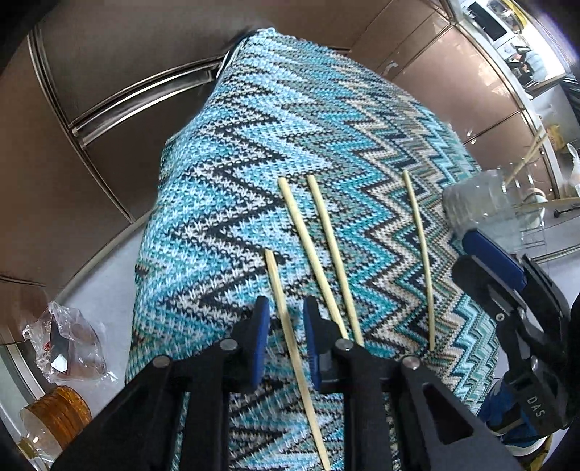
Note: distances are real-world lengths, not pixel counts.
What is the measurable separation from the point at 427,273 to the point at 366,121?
17.7cm

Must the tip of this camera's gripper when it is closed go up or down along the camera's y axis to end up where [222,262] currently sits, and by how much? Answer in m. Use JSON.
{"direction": "up", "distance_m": 0.024}

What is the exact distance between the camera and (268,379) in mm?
122

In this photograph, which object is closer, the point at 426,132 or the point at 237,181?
the point at 237,181

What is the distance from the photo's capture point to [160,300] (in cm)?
11.1

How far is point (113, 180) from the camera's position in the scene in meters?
0.265

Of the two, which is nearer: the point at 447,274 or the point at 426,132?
the point at 447,274

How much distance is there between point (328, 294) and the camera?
0.147m

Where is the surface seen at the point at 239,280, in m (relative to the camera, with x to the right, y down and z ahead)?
(-0.028, 0.022, 0.130)

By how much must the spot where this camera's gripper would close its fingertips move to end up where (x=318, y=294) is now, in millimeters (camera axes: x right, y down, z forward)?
(22, 0, 18)

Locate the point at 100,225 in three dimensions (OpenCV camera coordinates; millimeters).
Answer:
(-371, -36, 326)

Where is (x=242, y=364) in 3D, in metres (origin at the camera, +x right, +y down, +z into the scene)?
(-0.016, 0.044, 0.072)

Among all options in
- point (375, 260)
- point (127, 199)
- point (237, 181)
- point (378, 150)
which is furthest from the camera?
point (127, 199)

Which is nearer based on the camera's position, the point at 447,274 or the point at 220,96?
the point at 220,96

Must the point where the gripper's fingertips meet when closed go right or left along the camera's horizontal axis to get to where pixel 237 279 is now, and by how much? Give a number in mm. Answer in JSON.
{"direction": "left", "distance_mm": 29}

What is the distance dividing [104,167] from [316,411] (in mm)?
379

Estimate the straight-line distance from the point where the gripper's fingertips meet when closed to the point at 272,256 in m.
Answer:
0.030

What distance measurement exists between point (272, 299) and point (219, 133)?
0.410 feet

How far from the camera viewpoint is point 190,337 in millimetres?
112

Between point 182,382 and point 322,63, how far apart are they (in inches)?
13.36

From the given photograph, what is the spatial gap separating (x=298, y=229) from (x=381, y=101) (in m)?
0.241

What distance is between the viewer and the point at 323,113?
19.2 centimetres

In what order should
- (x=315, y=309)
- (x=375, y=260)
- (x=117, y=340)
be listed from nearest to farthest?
(x=315, y=309), (x=375, y=260), (x=117, y=340)

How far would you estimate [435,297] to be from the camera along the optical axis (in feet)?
0.641

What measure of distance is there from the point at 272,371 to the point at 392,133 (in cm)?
27.6

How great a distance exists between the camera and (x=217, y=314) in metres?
0.121

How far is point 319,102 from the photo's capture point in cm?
19.4
